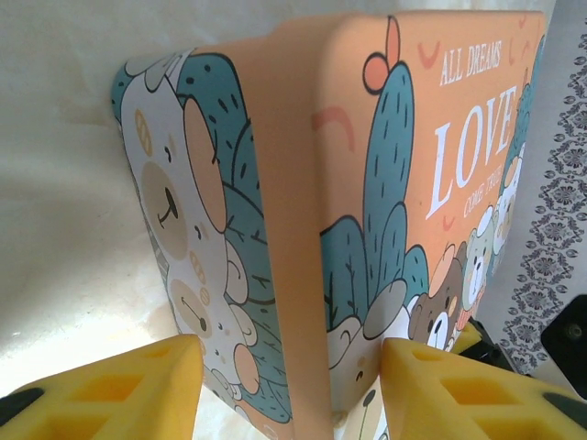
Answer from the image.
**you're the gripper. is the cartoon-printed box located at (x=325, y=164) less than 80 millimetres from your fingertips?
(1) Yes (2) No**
1

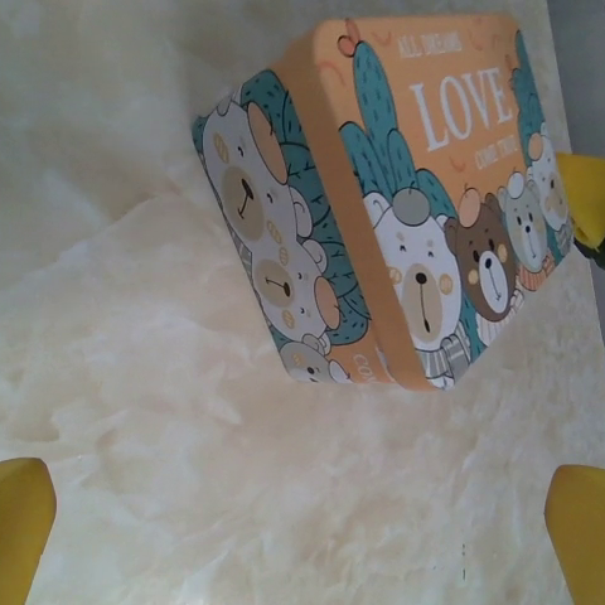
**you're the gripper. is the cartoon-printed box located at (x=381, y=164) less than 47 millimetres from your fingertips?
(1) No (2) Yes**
1

